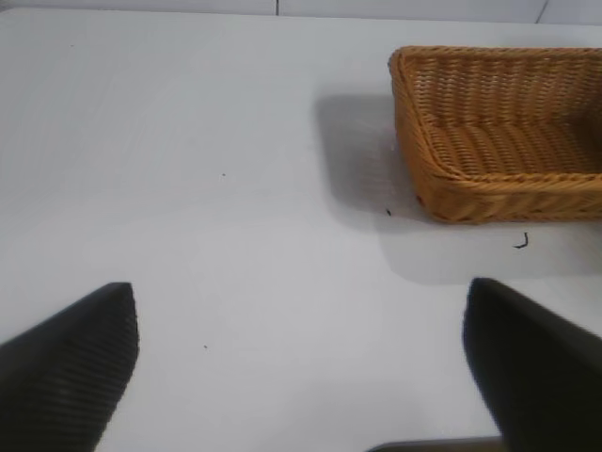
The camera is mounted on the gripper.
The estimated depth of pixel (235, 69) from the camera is 605 mm.
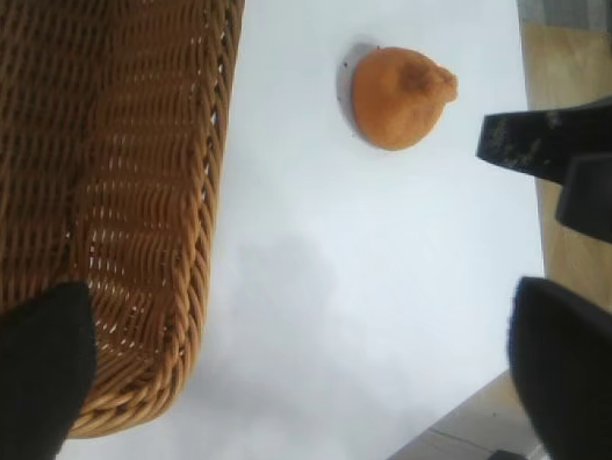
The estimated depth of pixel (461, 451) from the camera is 543 mm.
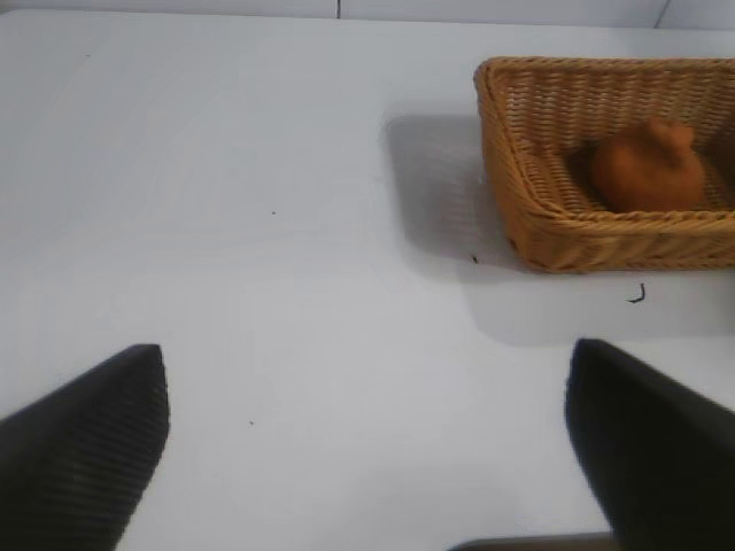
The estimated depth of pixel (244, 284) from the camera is 440 mm.
